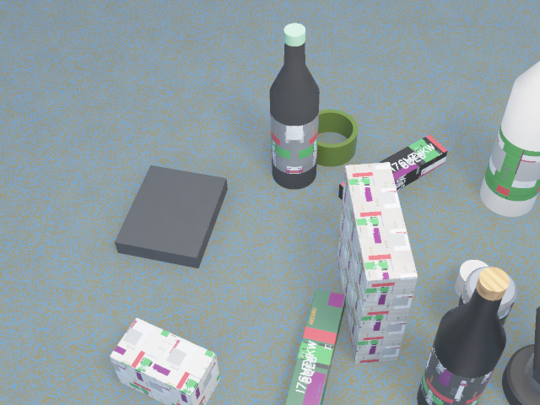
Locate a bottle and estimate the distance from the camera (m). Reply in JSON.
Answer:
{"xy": [294, 116], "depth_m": 1.073}

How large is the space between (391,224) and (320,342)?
0.686 feet

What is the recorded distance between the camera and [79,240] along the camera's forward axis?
1.151m

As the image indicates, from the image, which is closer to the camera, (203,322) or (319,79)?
(203,322)

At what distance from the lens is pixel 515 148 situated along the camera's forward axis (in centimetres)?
104.9

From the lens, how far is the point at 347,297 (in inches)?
40.61

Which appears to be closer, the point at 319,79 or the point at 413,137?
the point at 413,137

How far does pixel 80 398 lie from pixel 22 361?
109 millimetres

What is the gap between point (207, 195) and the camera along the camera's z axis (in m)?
1.164

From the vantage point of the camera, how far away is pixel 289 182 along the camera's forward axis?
119.4 centimetres

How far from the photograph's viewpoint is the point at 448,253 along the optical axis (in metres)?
1.117

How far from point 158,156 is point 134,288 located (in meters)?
0.272

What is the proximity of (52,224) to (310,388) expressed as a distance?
513 mm

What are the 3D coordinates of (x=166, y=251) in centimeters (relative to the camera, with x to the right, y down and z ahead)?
(-15.8, 7.4, 109.6)

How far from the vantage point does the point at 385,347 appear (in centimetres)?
97.0

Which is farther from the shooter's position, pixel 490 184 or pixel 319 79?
pixel 319 79

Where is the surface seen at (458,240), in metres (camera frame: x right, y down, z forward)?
(0.299, 0.059, 1.133)

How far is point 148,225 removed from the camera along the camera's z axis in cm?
112.8
